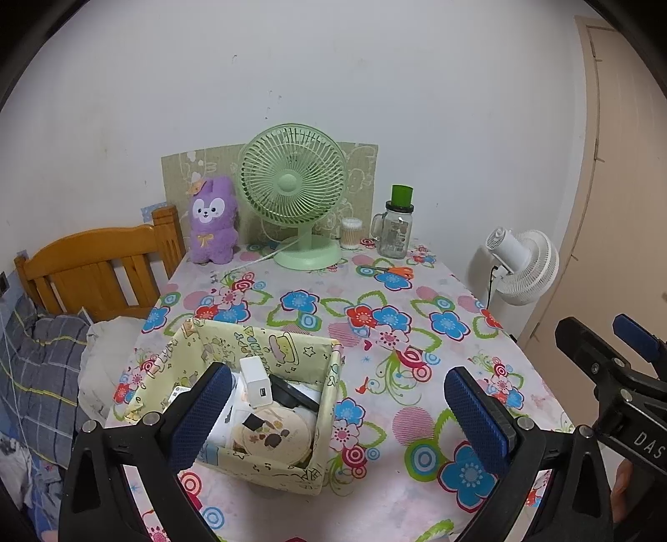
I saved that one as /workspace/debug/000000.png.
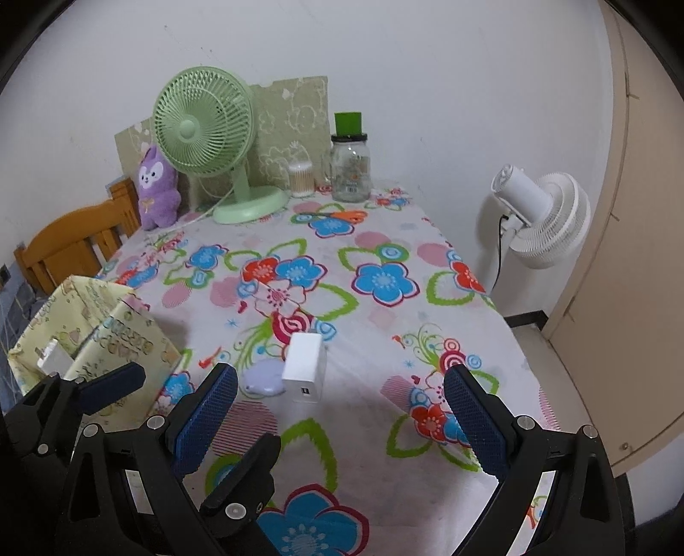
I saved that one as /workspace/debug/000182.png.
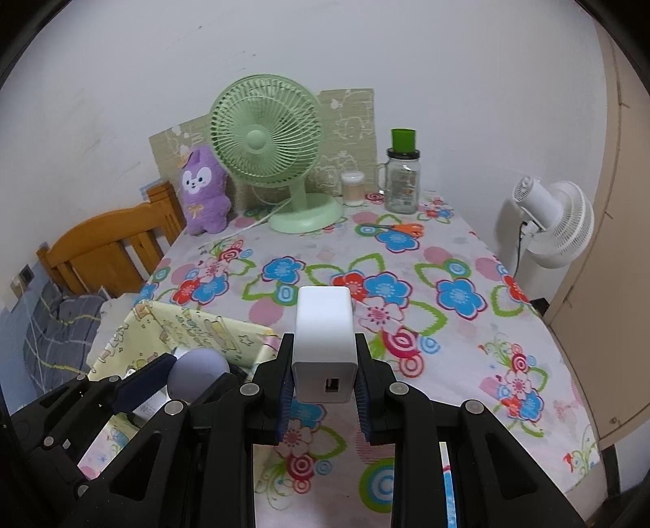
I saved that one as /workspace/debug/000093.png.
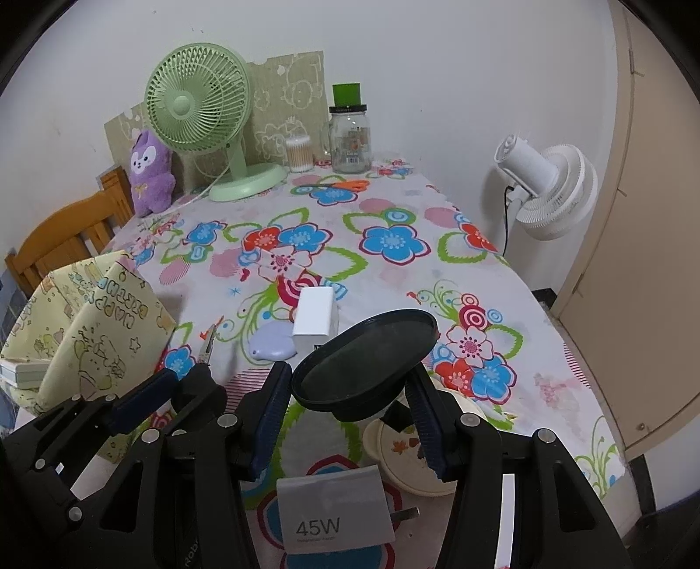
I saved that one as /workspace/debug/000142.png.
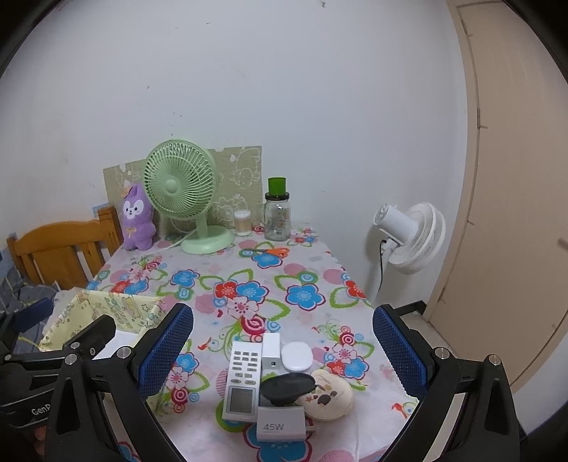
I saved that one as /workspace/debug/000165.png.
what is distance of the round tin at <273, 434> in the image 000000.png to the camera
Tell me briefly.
Somewhere near 231 millimeters.

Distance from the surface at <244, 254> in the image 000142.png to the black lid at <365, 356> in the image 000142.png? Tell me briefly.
It comes to 248 millimeters.

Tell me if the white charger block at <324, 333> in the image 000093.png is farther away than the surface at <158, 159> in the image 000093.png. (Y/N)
N.

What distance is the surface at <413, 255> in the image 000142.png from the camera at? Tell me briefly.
The surface at <413, 255> in the image 000142.png sits about 286 millimeters away.

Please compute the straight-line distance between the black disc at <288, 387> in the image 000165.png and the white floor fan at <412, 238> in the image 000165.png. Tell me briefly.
Straight line: 676 millimeters.

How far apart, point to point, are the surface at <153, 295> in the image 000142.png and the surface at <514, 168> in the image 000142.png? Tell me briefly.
Looks like 709 millimeters.

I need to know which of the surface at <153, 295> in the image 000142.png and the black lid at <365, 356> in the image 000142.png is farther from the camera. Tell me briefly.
I think the surface at <153, 295> in the image 000142.png.

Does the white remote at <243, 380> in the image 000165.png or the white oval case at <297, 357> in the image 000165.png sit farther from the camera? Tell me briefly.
The white oval case is the more distant one.

